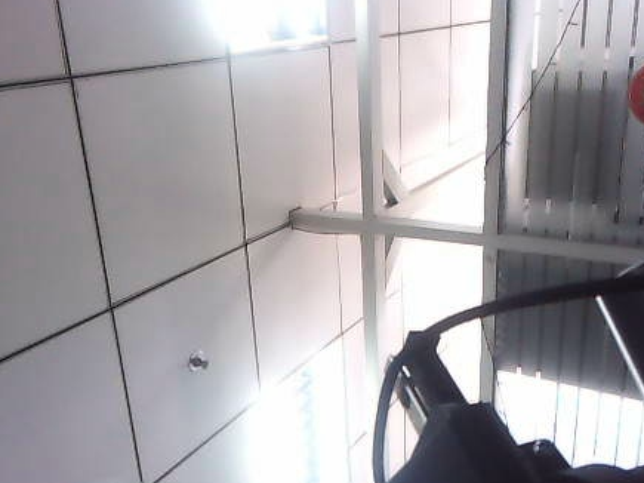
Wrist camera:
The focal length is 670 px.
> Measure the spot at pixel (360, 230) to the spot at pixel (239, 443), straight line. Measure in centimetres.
79.3
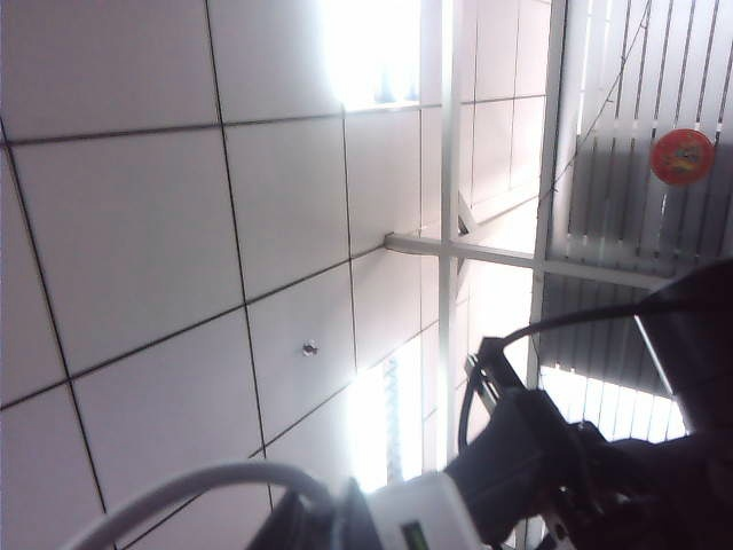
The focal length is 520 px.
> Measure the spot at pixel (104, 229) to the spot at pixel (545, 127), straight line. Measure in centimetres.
138.1
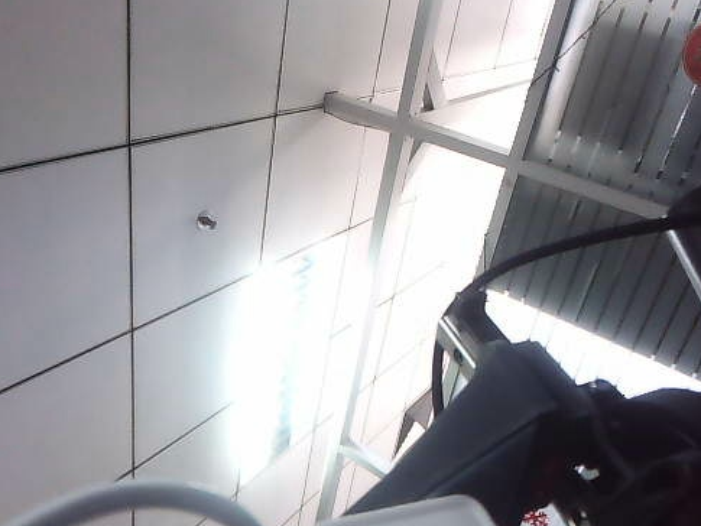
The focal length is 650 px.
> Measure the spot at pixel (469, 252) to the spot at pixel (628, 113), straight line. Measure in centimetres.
188.2
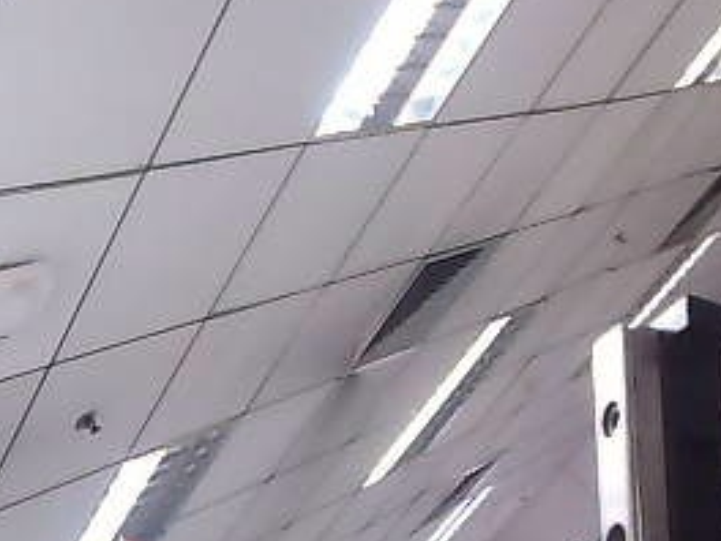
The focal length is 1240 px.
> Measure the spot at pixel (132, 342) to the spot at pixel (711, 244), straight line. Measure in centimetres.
454.2
